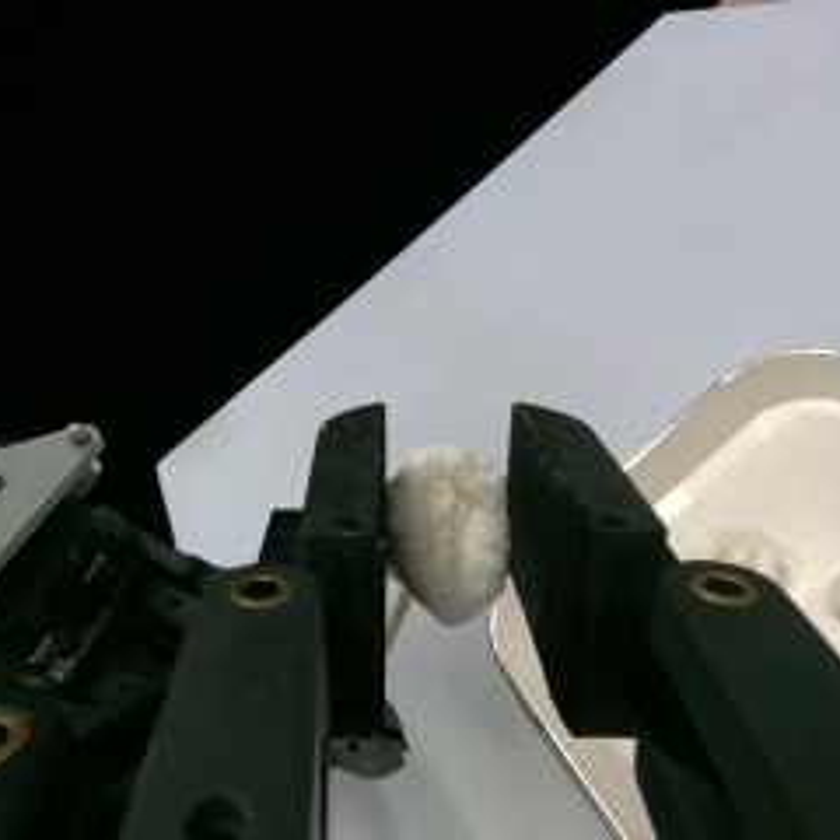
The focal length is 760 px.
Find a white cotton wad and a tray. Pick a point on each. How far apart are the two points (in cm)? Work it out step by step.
White cotton wad: pixel (442, 491), depth ~ 9.2 cm
Tray: pixel (831, 456), depth ~ 23.9 cm
Difference in the image plane ~ 13.4 cm
Depth difference = 23.9 - 9.2 = 14.7 cm
Distance = sqrt(difference in the image plane**2 + depth difference**2) = sqrt(13.4**2 + 14.7**2) = 19.9 cm
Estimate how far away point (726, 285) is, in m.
0.325
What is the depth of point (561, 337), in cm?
37.4
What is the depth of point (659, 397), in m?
0.307
